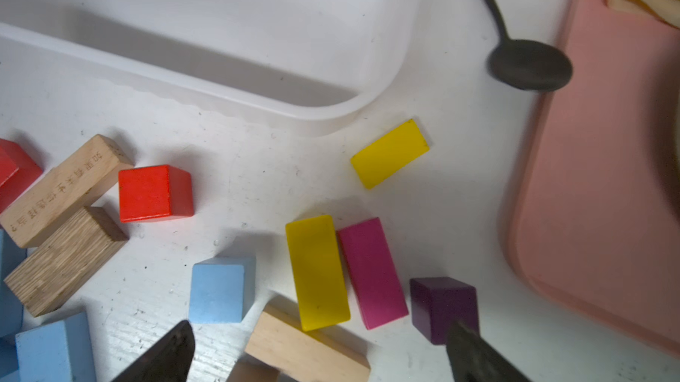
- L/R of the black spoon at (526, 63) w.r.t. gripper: right
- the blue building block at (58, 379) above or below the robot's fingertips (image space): below
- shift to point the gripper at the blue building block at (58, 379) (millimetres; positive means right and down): (-152, 69)
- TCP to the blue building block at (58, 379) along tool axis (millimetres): 21
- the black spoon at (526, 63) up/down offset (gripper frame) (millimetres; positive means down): -82
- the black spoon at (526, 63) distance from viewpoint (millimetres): 181
